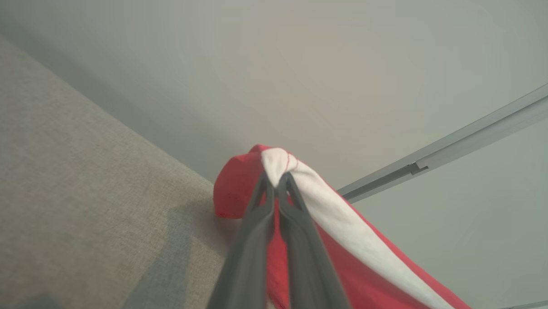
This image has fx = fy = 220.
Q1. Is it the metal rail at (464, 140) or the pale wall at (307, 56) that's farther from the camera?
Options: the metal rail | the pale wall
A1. the metal rail

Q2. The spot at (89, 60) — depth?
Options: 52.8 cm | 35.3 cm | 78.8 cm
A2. 35.3 cm

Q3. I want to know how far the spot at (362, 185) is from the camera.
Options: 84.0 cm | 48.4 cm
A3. 48.4 cm

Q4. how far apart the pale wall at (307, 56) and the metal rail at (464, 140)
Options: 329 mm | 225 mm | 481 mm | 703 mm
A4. 329 mm

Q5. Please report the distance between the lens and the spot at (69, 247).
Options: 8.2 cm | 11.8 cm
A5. 11.8 cm

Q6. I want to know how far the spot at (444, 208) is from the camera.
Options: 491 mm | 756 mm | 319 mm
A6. 491 mm

